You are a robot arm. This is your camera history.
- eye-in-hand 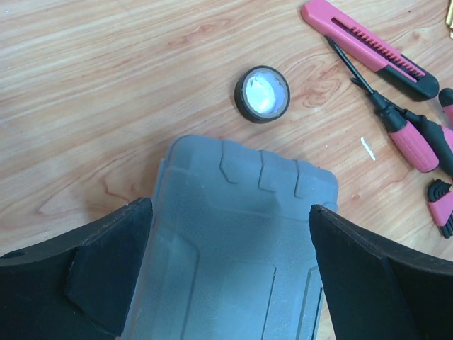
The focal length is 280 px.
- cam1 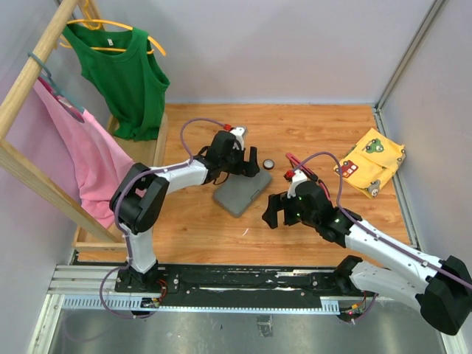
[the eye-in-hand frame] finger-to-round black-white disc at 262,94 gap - 10.0 cm.
